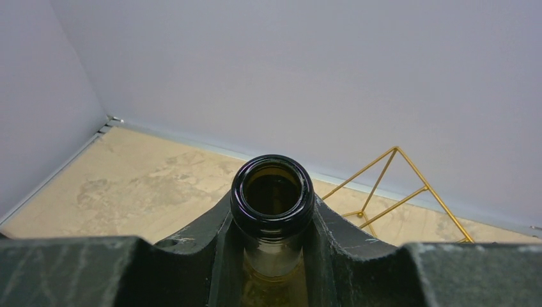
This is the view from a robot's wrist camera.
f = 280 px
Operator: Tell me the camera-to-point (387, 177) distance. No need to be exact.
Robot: 65 cm.
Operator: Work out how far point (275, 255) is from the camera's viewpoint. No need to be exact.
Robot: 10 cm.
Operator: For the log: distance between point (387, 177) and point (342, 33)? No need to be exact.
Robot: 35 cm.
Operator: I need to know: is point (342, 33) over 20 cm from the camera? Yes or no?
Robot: Yes.
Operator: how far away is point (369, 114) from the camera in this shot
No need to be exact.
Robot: 56 cm.
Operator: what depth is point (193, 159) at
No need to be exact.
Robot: 70 cm.
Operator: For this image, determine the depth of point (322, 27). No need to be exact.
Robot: 47 cm.
